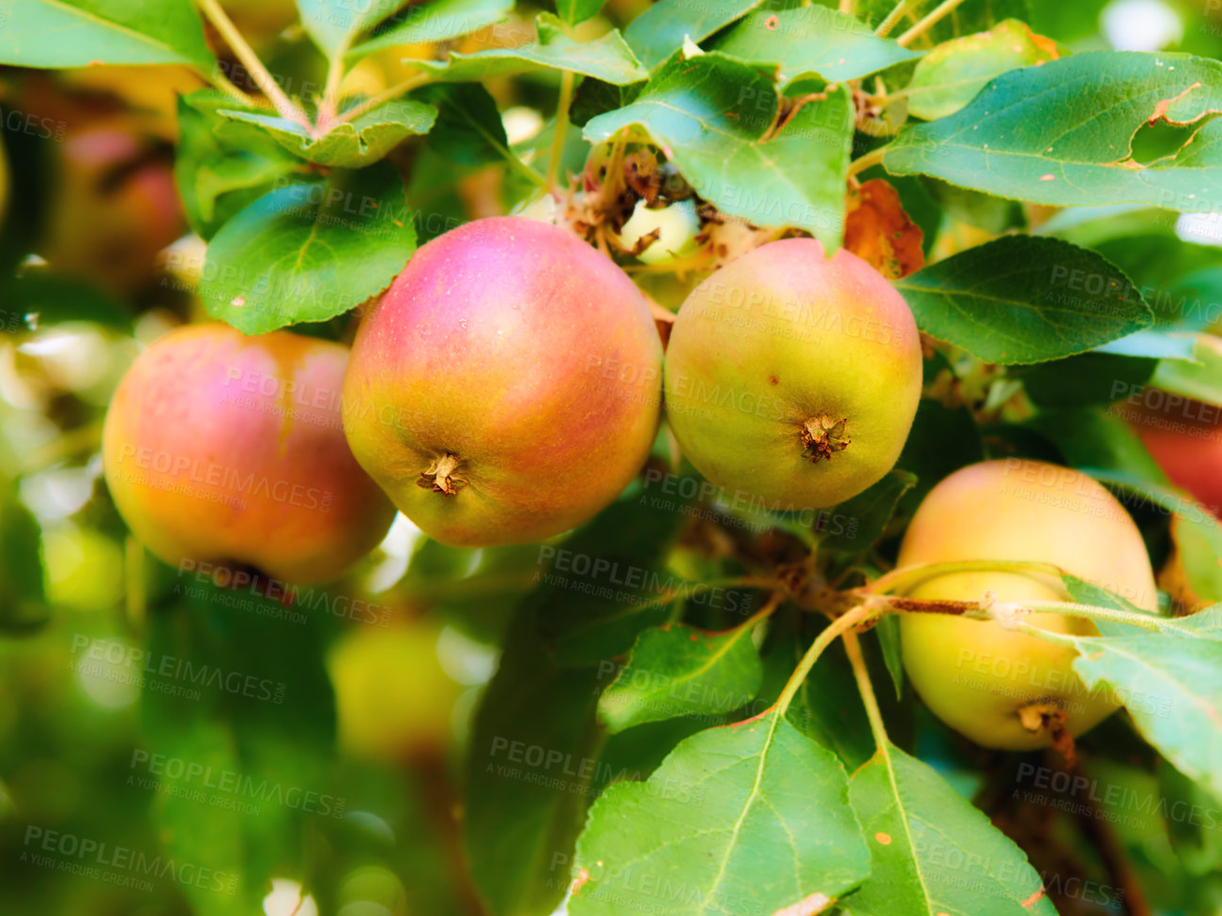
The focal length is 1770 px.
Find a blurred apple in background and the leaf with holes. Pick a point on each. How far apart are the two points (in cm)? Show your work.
Blurred apple in background: pixel (112, 205), depth ≈ 45.0 cm
Leaf with holes: pixel (712, 862), depth ≈ 27.8 cm
Gap across the image ≈ 19.2 cm
Depth gap = 45.0 - 27.8 = 17.2 cm
Distance = sqrt(gap across the image^2 + depth gap^2) = sqrt(19.2^2 + 17.2^2) = 25.8 cm
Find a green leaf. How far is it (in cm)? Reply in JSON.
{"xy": [243, 744], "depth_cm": 39.6}
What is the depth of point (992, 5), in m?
0.349
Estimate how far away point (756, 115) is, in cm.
28.3
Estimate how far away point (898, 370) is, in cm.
29.3
